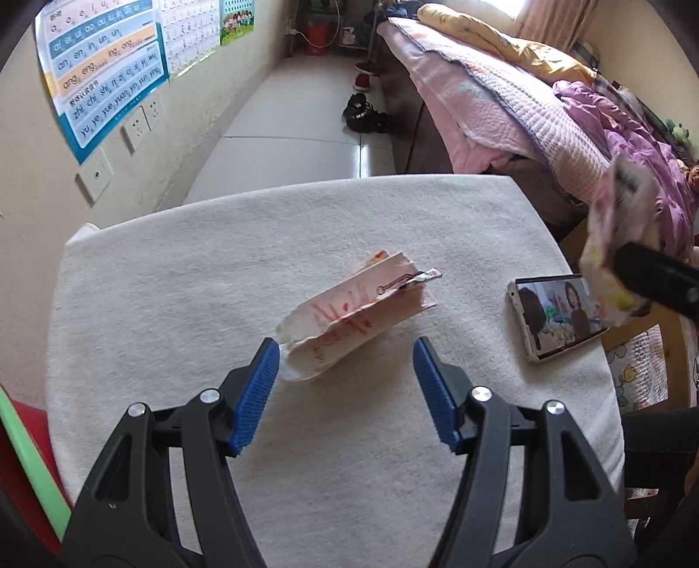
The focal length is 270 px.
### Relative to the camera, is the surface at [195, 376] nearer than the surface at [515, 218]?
yes

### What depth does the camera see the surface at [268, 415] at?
13.8 cm

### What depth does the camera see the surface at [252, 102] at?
110.2 cm

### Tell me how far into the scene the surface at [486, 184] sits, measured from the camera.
27.1 cm

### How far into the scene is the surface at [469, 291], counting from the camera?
19.8 cm

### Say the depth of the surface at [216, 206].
20.3 cm

